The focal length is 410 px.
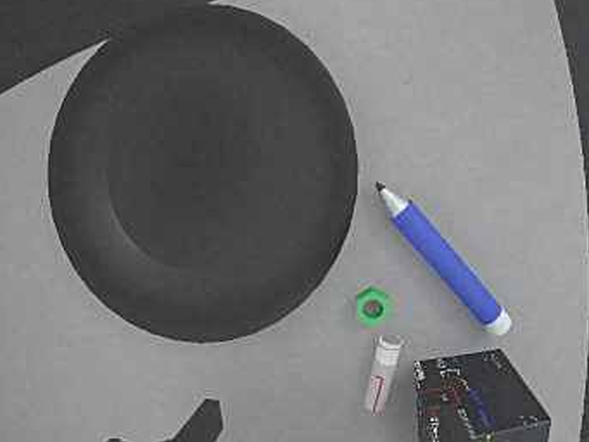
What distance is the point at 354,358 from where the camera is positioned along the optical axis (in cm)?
24.9

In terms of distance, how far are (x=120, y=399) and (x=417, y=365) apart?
226 millimetres

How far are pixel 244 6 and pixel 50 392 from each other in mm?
336

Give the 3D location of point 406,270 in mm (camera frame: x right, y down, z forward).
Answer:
(67, 29, 236)

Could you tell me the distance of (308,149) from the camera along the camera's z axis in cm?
22.3

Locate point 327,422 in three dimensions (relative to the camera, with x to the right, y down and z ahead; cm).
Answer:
(2.0, 13.9, 25.9)

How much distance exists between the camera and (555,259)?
0.22m

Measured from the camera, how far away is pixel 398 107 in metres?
0.22

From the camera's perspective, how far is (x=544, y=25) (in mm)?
200

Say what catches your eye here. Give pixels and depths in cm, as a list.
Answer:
- battery [382, 372]: 23.3 cm
- plate [202, 173]: 24.0 cm
- nut [379, 313]: 23.7 cm
- marker [444, 261]: 21.5 cm
- box [484, 411]: 17.5 cm

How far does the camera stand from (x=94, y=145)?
243 millimetres

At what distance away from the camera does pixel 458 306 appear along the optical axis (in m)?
0.23

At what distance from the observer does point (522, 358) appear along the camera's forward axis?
23.3 cm
